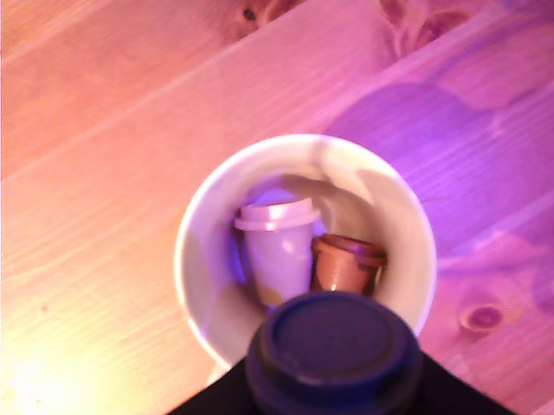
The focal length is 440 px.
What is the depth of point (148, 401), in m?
0.21
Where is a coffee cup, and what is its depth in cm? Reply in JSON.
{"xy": [305, 254], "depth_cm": 18.2}
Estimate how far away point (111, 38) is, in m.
0.20
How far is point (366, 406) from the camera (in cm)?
7.5
